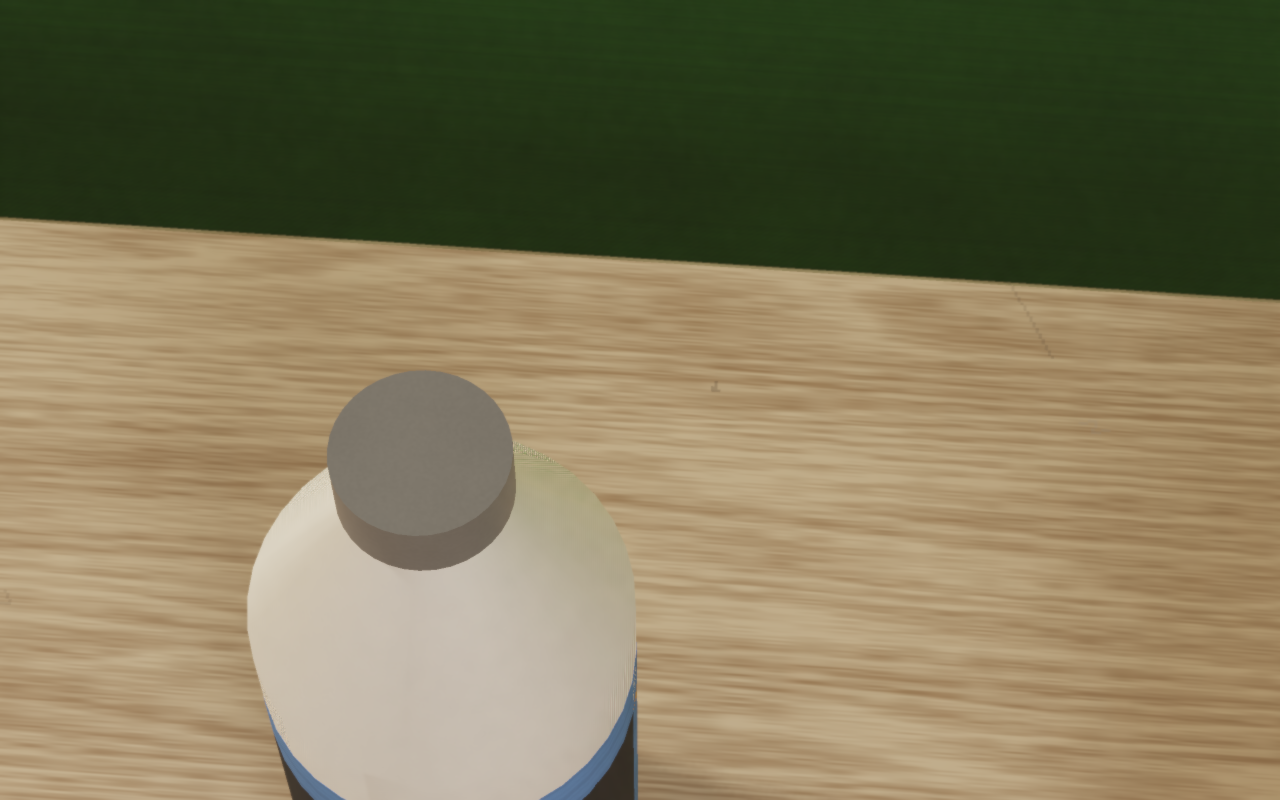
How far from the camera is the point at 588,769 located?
0.559 meters

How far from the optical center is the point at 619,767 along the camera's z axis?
581 millimetres

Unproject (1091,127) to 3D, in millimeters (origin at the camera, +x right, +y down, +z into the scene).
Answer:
(145, -88, 999)

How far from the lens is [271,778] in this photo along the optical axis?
67.7 centimetres

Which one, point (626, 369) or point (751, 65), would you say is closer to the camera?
point (626, 369)

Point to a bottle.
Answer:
(445,613)

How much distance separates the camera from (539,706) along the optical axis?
531mm

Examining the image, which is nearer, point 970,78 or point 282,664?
point 282,664

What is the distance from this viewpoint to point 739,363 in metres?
0.725

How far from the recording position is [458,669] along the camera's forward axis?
52.1 cm

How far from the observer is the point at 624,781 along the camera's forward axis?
59.1 centimetres

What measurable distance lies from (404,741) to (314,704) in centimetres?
1.7

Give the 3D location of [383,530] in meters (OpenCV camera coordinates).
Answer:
(-0.041, 0.021, 0.492)

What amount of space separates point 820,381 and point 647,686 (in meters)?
0.087

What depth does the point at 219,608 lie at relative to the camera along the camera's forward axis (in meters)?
0.696

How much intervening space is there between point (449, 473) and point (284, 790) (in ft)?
0.650

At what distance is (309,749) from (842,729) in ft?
0.569

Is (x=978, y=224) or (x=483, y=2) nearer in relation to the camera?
(x=483, y=2)
